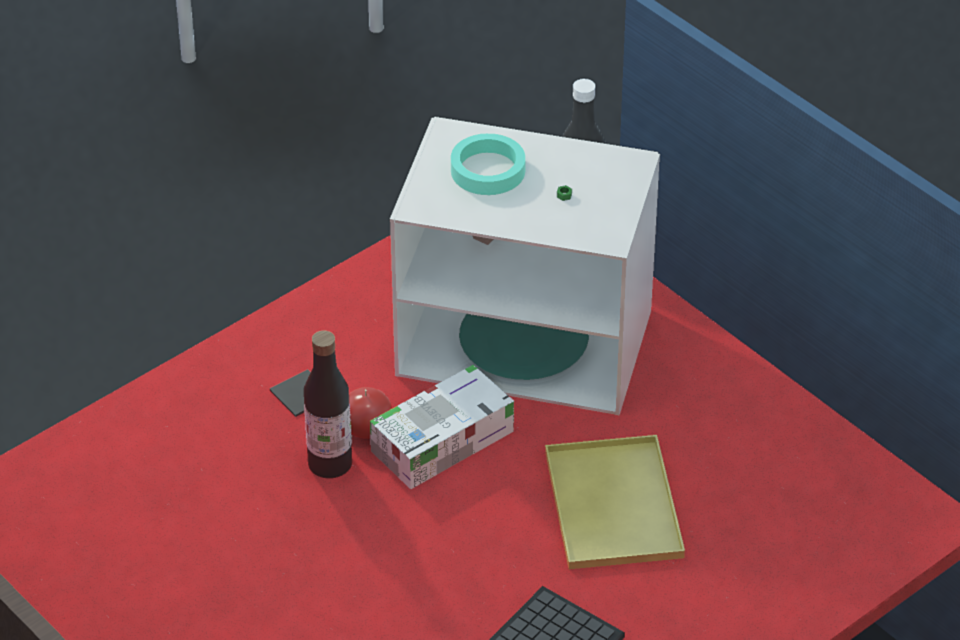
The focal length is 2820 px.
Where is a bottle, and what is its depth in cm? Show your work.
Position in the image: (327, 412)
Edges: (304, 406), (349, 403)
Size in pixels = sqrt((349 - 304)^2 + (406 - 403)^2) = 45 px
Real size ≈ 5.9 cm
Distance from the camera = focal length * real size / size in pixels = 2820 * 5.9 / 45 = 369.7 cm
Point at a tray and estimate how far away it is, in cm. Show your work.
Position in the image: (613, 502)
Edges: (557, 513), (669, 490)
Size in pixels = sqrt((669 - 557)^2 + (513 - 490)^2) = 114 px
Real size ≈ 15.5 cm
Distance from the camera = focal length * real size / size in pixels = 2820 * 15.5 / 114 = 383.4 cm
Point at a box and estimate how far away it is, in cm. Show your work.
Position in the image: (442, 426)
Edges: (380, 460), (502, 392)
Size in pixels = sqrt((502 - 380)^2 + (460 - 392)^2) = 140 px
Real size ≈ 18.9 cm
Distance from the camera = focal length * real size / size in pixels = 2820 * 18.9 / 140 = 380.7 cm
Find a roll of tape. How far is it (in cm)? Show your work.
Position in the image: (486, 181)
Edges: (451, 164), (524, 164)
Size in pixels = 524 - 451 = 73 px
Real size ≈ 9.8 cm
Distance from the camera = focal length * real size / size in pixels = 2820 * 9.8 / 73 = 378.6 cm
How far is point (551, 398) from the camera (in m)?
3.885
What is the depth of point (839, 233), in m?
4.099
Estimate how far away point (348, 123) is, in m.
5.418
